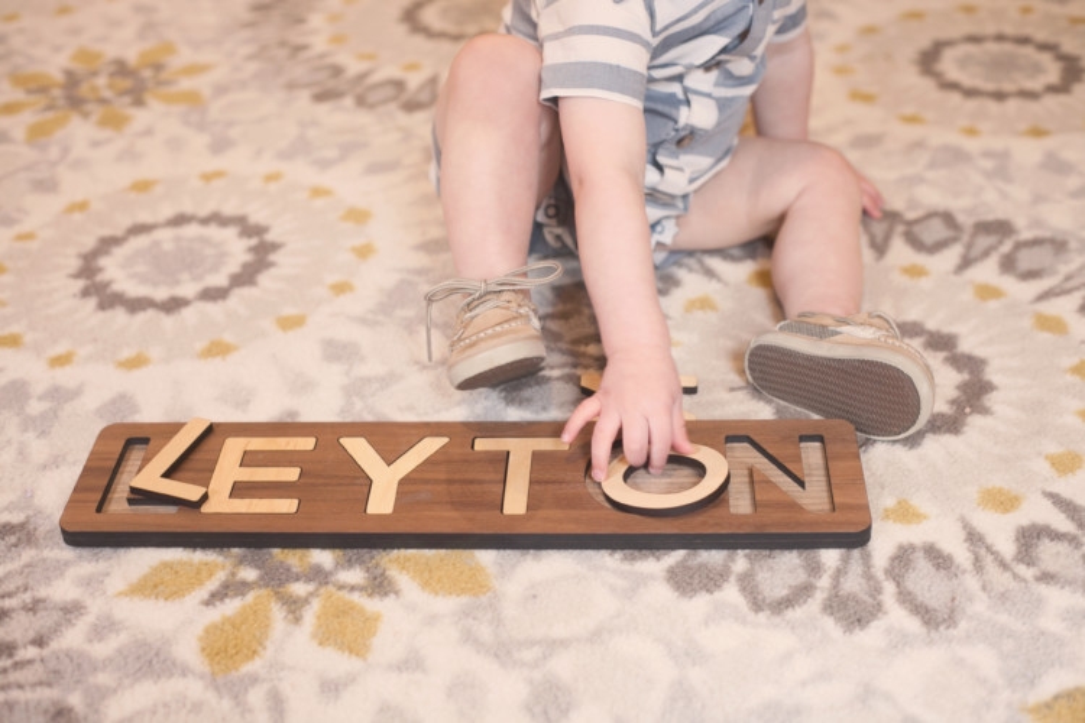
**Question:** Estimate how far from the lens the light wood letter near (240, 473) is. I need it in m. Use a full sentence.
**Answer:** The z-distance from the camera to the light wood letter near (240, 473) is 0.922 m.

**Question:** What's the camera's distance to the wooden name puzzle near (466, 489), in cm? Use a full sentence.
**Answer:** The camera sees the wooden name puzzle near (466, 489) at a depth of 90.3 cm.

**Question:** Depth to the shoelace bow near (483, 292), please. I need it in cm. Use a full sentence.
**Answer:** In this image, the depth of the shoelace bow near (483, 292) is roughly 97.3 cm.

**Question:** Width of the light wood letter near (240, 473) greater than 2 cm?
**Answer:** Yes

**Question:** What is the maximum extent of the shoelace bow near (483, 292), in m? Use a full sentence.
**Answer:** The span of the shoelace bow near (483, 292) along its longest direction is 0.088 m.

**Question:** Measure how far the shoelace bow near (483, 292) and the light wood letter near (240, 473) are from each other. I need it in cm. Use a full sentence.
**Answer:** The direct distance between the shoelace bow near (483, 292) and the light wood letter near (240, 473) works out to 18.2 cm.

